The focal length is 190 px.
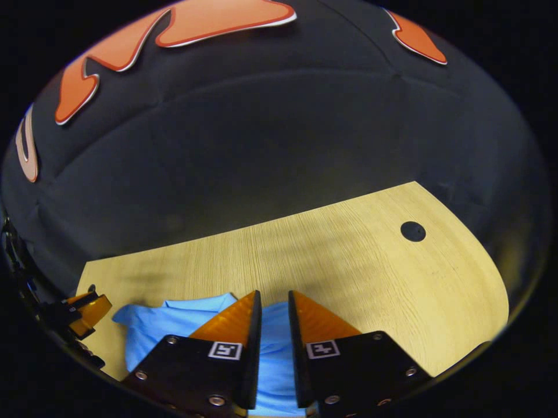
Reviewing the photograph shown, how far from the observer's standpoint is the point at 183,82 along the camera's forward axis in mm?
131

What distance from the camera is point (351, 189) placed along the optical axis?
323mm

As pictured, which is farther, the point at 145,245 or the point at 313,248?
the point at 145,245

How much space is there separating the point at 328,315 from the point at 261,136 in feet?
0.706

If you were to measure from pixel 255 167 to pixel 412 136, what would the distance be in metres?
0.275

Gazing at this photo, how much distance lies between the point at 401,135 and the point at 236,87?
257 mm

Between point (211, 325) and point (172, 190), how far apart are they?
8.93 inches

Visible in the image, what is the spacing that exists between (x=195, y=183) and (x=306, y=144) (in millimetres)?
164

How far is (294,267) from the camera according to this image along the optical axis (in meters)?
0.277

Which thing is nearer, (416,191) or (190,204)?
(190,204)

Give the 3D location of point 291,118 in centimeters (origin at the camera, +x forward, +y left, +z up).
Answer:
(19.5, -1.6, 12.1)

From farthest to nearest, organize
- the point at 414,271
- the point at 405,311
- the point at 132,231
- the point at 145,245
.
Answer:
the point at 145,245 → the point at 132,231 → the point at 414,271 → the point at 405,311

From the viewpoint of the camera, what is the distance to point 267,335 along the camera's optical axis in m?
0.198

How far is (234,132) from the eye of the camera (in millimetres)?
197

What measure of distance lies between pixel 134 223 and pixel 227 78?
319 millimetres

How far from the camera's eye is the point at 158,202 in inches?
10.01

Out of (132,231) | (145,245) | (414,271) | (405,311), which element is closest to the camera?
(405,311)

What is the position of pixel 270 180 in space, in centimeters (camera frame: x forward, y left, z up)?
(26.8, 1.2, 4.8)

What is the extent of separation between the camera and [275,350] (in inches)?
7.03

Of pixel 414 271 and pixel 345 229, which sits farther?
pixel 345 229

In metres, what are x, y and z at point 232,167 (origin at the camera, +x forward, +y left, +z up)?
(0.236, 0.061, 0.063)

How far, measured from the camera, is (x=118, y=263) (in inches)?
13.10

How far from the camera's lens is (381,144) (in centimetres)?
24.3
